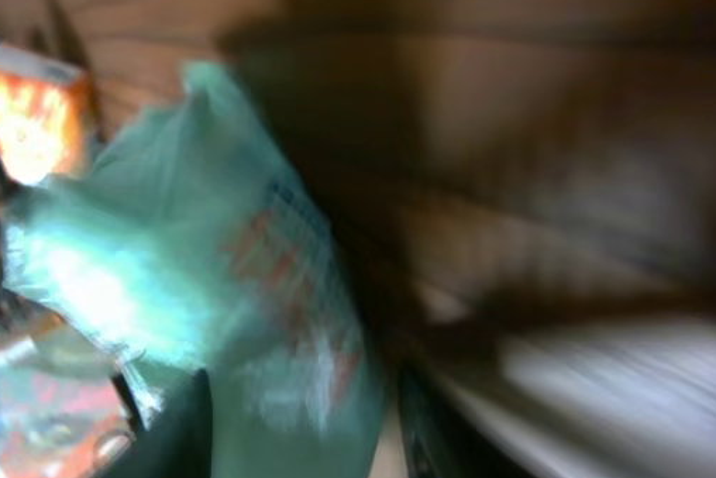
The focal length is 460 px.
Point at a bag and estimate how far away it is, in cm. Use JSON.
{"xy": [172, 248], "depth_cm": 9.1}
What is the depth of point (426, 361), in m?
0.098
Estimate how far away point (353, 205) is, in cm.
9.7
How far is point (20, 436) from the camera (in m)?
1.004
